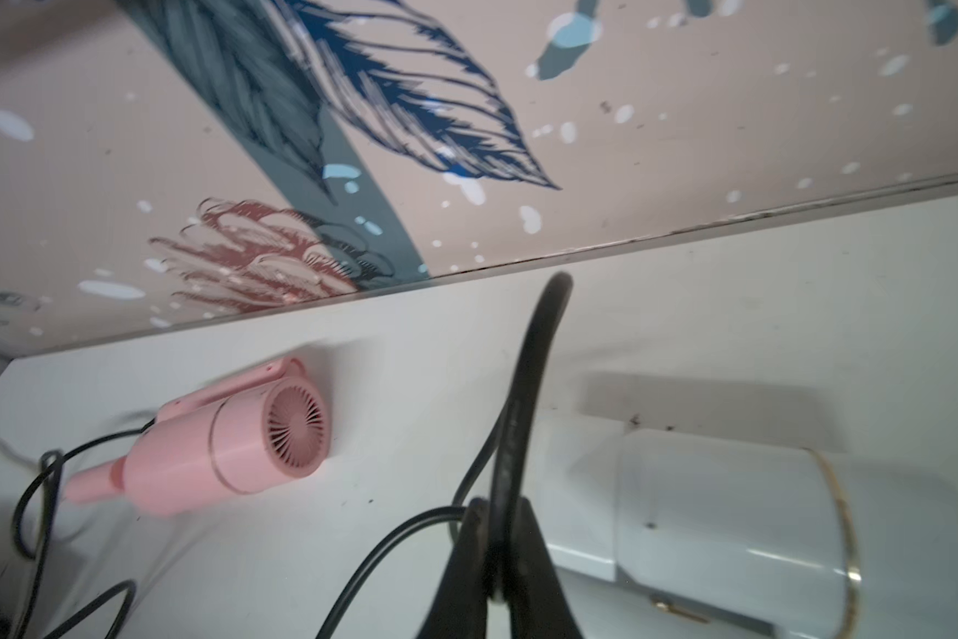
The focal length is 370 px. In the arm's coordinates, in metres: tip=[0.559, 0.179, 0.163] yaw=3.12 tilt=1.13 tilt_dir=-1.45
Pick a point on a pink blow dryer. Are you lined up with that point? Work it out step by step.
Pink blow dryer: at (239, 436)
Spot straight below the gripper: (574, 563)
Offset right in the image ≈ -0.194 m
Offset up in the image ≈ 0.061 m
Image right, in the arm's axes = (cos(yaw), sin(yaw)) = (cos(3.12), sin(3.12)) = (-1.000, 0.022)
Image up, in the arm's axes = (-sin(yaw), cos(yaw)) = (-0.022, -1.000)
Move = offset right · image right + offset up · image up = -0.194 · (-1.000, 0.022) + 0.061 · (-0.022, -1.000) = (0.193, -0.065) m
Target = tip + move = (0.559, 0.179) + (0.193, -0.065) = (0.752, 0.114) m
Distance to move = √(0.193² + (-0.065)²) = 0.204 m
Lined up (within 0.02 m)? 0.204 ≥ 0.02, so no
